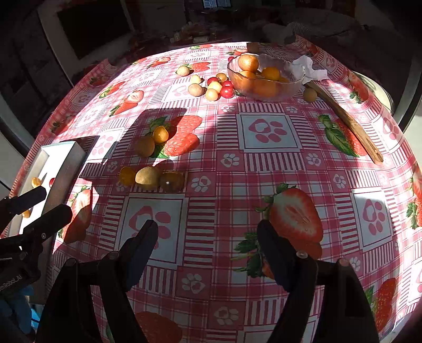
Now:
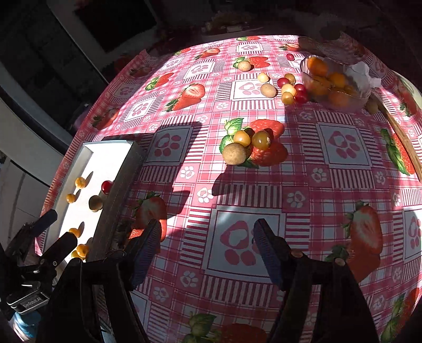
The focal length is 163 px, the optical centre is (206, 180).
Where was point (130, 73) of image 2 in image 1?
[90, 82]
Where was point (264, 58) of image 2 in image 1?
[207, 63]
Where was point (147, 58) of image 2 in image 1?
[107, 67]
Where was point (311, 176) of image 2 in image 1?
[220, 162]
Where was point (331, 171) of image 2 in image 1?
[246, 155]
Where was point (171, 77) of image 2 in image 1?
[122, 85]
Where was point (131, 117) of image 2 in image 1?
[82, 122]
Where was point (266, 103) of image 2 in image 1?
[191, 101]
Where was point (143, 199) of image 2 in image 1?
[78, 192]
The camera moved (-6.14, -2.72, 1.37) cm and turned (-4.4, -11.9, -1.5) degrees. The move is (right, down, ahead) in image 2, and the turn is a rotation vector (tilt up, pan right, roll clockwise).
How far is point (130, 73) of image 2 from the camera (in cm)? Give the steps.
Match in image 1: (90, 82)
Lens distortion: too large to triangulate
Depth ≈ 43.3 cm
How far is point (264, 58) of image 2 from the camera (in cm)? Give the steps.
Match in image 1: (207, 63)
Lens distortion: too large to triangulate
Depth ≈ 28.4 cm
